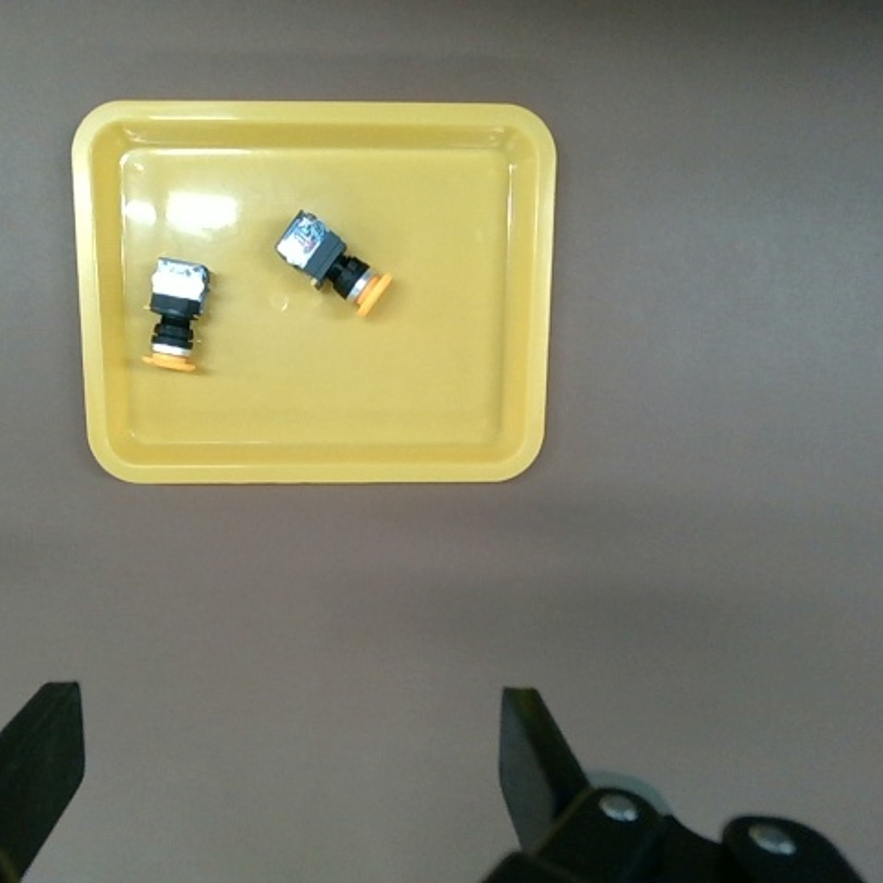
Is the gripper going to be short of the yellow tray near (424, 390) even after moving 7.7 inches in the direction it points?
Yes
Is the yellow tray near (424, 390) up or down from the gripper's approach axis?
Up
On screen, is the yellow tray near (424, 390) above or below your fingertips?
Above
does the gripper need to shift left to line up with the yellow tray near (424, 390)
No
